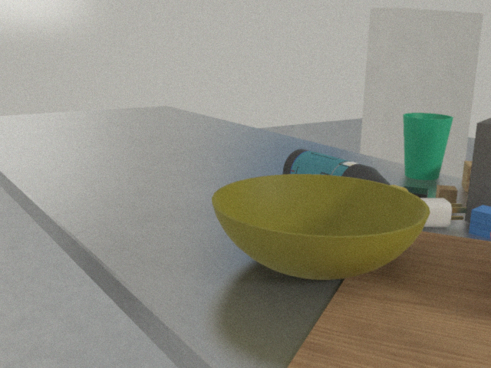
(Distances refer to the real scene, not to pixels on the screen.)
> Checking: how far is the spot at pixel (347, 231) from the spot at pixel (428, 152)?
~11.8 in
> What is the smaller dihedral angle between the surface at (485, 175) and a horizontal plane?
~90°
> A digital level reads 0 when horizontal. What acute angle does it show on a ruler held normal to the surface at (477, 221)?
~0°
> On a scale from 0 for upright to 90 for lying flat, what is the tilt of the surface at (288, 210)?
~41°
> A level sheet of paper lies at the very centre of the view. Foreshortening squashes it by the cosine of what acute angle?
~75°
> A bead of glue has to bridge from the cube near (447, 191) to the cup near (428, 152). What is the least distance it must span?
~4.1 in
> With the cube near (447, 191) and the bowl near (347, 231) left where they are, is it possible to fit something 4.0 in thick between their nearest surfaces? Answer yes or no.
Yes
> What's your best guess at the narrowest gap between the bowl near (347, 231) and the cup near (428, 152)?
~10.1 in
